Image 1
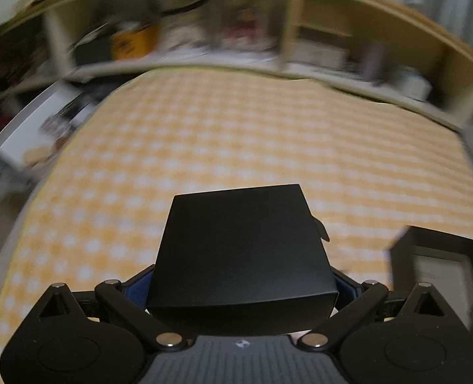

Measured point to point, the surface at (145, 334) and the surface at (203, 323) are 0.048 m apart.
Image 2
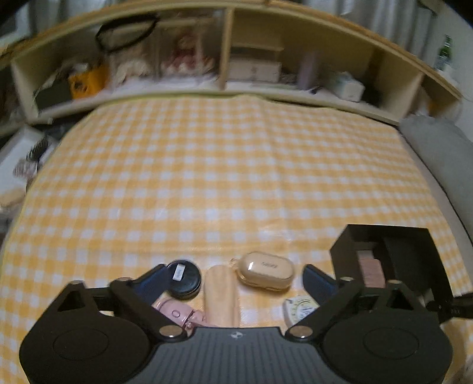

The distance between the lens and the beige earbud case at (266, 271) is 0.256 m.
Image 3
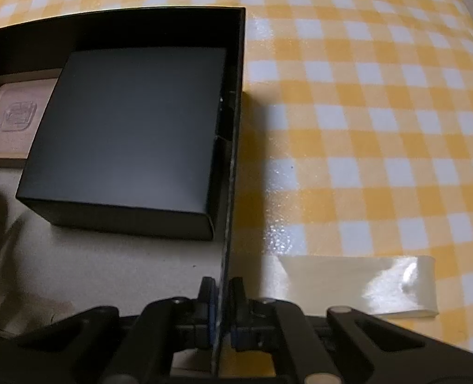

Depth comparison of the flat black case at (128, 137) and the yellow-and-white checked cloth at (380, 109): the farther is the yellow-and-white checked cloth.
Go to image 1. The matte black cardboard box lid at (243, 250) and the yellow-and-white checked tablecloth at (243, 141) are 0.333 m apart.
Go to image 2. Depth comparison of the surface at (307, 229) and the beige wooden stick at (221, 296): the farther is the surface at (307, 229).
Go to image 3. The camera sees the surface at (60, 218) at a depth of 0.162 m.
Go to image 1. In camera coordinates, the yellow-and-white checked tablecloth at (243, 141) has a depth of 0.430 m.
